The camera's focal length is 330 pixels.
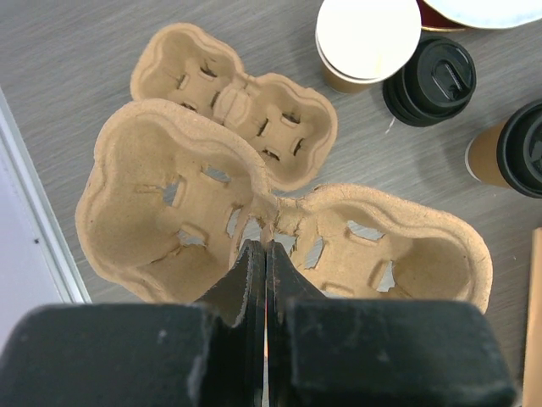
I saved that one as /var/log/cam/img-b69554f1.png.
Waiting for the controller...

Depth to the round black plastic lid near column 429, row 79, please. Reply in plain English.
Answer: It's roughly 13.2 inches from the lens.
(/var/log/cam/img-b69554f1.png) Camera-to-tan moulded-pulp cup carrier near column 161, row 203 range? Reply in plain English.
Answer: I'd say 8.1 inches.
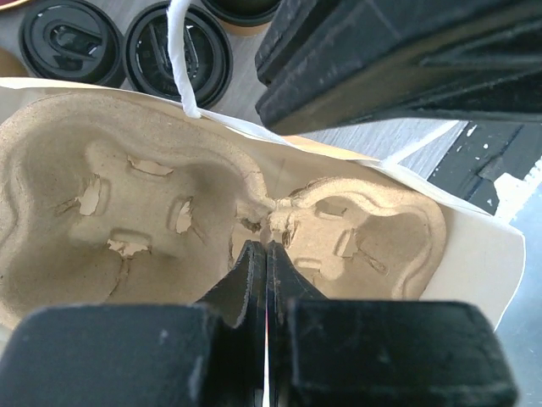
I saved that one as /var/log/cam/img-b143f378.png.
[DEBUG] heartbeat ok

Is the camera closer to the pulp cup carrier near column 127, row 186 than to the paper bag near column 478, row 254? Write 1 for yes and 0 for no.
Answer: 0
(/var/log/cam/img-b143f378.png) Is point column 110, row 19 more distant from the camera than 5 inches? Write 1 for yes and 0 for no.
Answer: 1
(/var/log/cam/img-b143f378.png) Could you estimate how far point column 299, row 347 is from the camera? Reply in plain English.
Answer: 1.3 inches from the camera.
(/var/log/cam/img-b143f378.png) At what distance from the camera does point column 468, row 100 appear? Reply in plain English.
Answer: I'd estimate 2.5 inches.
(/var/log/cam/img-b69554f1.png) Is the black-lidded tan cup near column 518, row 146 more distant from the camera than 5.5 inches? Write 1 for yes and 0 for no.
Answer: 1
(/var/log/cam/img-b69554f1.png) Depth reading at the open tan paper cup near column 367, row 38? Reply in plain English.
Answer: The open tan paper cup near column 367, row 38 sits about 11.2 inches away.
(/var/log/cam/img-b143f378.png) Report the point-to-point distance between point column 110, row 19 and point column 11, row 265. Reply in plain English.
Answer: Roughly 11.5 inches.
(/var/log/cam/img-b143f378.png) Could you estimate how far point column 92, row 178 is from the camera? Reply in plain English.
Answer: Close to 6.1 inches.
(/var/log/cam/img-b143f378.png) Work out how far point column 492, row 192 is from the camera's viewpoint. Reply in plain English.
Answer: That's 16.4 inches.
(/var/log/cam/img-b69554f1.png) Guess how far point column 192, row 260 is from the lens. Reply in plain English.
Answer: About 8.0 inches.
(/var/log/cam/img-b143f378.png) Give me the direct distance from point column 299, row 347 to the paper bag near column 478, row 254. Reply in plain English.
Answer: About 5.5 inches, straight-line.
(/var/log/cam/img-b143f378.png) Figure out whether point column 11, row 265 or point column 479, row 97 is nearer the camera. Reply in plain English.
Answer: That would be point column 479, row 97.
